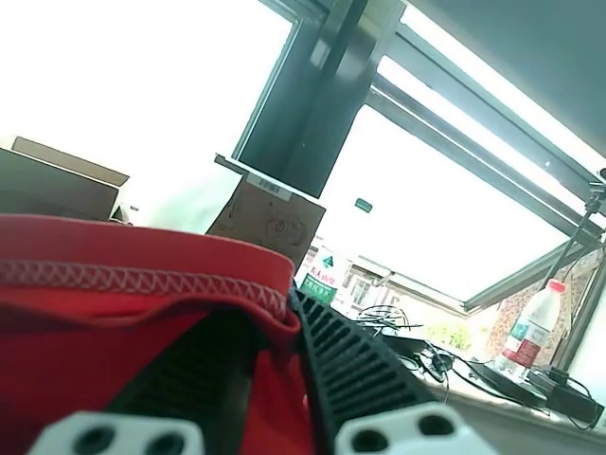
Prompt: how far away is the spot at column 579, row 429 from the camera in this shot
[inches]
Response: 26 in

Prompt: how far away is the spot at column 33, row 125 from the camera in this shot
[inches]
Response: 22 in

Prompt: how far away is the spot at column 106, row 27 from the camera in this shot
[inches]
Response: 21 in

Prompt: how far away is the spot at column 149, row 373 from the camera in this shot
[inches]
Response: 4 in

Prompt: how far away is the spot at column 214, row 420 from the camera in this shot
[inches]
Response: 3 in

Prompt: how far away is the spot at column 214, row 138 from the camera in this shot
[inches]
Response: 24 in

